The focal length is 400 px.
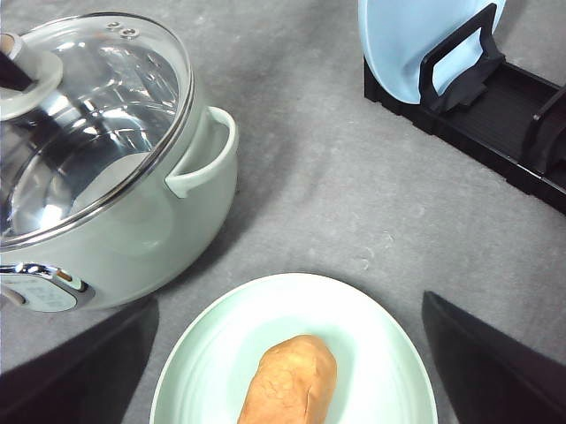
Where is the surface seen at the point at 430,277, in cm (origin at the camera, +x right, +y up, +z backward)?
(11.8, -5.6, -33.8)

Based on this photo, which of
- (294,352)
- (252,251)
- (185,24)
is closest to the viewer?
(294,352)

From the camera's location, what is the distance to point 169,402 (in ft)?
0.988

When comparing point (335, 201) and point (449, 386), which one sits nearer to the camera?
point (449, 386)

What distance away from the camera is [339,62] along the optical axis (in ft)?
1.623

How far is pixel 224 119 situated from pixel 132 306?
21.2 cm

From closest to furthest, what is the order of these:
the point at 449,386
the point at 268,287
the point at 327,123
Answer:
the point at 449,386
the point at 268,287
the point at 327,123

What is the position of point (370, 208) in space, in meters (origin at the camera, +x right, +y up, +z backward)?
(0.076, 0.002, -0.382)

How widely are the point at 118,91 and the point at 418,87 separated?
0.966 feet

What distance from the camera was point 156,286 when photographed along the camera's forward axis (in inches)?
13.43

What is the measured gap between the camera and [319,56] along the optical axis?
1.659 feet

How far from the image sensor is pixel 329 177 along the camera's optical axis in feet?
1.337

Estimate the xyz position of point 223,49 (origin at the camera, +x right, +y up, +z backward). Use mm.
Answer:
(-92, 221, -546)

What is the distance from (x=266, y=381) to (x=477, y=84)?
0.356m

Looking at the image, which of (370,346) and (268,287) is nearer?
(370,346)

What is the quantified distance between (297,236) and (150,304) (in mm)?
263

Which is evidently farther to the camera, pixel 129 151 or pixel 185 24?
pixel 185 24

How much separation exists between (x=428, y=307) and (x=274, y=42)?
48.9 centimetres

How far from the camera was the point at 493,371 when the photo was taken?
8.9cm

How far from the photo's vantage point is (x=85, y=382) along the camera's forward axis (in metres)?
0.086

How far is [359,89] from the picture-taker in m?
0.465

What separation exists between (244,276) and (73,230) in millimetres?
152

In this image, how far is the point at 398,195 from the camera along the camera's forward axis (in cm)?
38.3
